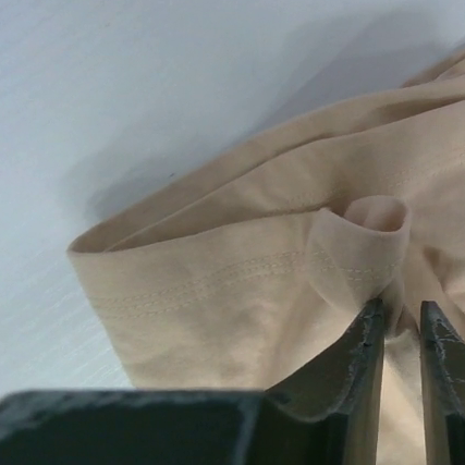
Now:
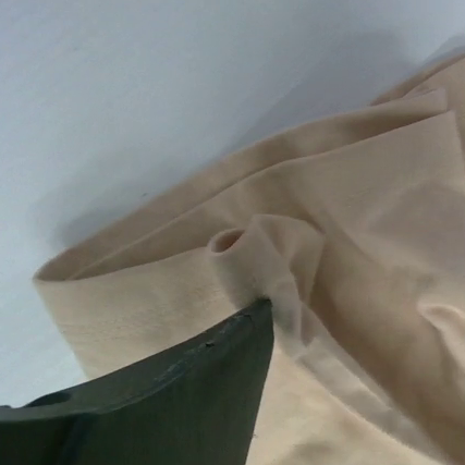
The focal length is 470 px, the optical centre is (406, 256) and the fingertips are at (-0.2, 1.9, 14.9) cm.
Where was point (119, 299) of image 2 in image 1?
[154, 273]
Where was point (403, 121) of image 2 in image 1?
[438, 103]
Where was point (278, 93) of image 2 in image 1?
[307, 73]
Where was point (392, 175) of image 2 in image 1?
[424, 158]
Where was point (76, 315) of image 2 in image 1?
[110, 288]
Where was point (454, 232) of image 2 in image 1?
out of view
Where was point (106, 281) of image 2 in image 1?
[142, 254]
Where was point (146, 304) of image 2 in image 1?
[180, 279]
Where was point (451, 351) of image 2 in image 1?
out of view
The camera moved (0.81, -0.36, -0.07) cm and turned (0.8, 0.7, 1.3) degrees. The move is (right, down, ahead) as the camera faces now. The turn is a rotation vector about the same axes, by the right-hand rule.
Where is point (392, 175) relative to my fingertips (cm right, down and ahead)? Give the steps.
In image 1: (424, 158)
Lens distortion: small
With the camera's turn undone = (424, 158) rotated by (-0.8, -0.7, -1.3) degrees = (416, 165)
Parallax in x = 416 - 392 = 24 px
Pixels from centre = 416 - 406 = 10 px
Depth = (focal length * move right - pixels from centre * move ahead) / parallax = (470 * 0.81 - 10 * (-0.07)) / 24 = (380.7 - (-0.7)) / 24 = 381.4 / 24 = 15.9 cm
Right of the camera = (x - centre x) * depth / focal length = (392 - 406) * 15.9 / 470 = -0.5 cm
Down from the camera = (y - centre y) * depth / focal length = (175 - 256) * 15.9 / 470 = -2.7 cm
Offset = (right, down, depth) - fingertips = (-0.5, -2.7, 15.9) - (-0.2, 1.9, 14.9) = (-0.3, -4.6, 1.0) cm
Would closing now pinch that exact spot? no
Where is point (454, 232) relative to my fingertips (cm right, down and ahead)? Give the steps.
In image 1: out of view, so can't triangulate
Depth by eye ≈ 17.2 cm
Right of the camera = (x - centre x) * depth / focal length = (454 - 406) * 17.2 / 470 = 1.8 cm
Down from the camera = (y - centre y) * depth / focal length = (232 - 256) * 17.2 / 470 = -0.9 cm
Offset = (right, down, depth) - fingertips = (1.8, -0.9, 17.2) - (-0.2, 1.9, 14.9) = (2.0, -2.8, 2.3) cm
Would closing now pinch that exact spot? no
